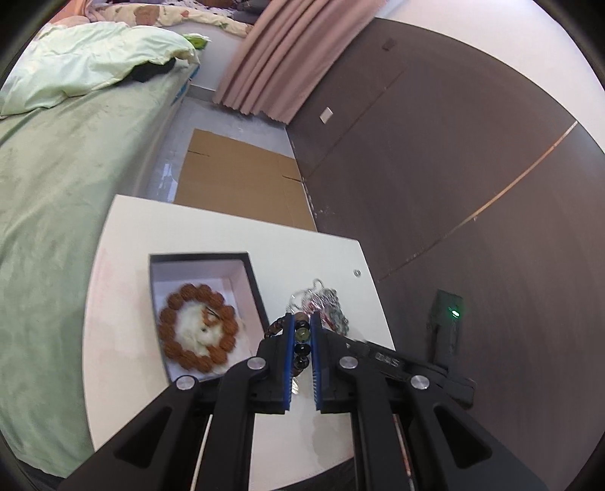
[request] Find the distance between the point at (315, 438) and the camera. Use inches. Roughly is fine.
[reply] About 9 inches.
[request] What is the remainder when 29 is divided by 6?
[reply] The remainder when 29 is divided by 6 is 5.
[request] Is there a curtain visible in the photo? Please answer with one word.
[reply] Yes
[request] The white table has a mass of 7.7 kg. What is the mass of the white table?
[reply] The mass of the white table is 7.7 kg.
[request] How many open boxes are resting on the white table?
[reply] There is one open box on the white table.
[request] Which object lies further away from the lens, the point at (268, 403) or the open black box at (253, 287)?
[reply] The open black box at (253, 287).
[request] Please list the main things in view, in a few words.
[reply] Bed, curtain, cardboard, white table, open box, beaded loop, gripper
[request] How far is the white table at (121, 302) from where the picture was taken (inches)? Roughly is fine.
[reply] About 7 inches.
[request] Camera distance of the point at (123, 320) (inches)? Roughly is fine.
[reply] About 7 inches.
